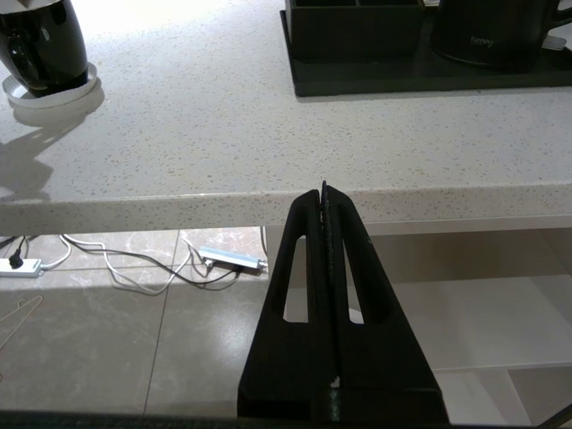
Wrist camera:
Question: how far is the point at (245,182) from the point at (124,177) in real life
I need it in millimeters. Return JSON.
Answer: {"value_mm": 103}

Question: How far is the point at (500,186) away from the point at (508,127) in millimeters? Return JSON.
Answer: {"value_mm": 95}

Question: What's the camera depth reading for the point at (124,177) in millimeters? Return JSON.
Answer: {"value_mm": 324}

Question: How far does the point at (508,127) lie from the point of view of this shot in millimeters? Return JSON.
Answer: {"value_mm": 373}

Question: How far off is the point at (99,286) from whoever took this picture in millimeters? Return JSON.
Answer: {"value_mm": 1327}

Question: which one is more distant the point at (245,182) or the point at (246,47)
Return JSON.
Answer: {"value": "point at (246,47)"}

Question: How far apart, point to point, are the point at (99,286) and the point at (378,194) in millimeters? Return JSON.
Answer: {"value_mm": 1274}

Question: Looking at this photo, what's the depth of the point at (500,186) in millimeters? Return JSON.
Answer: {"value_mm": 314}

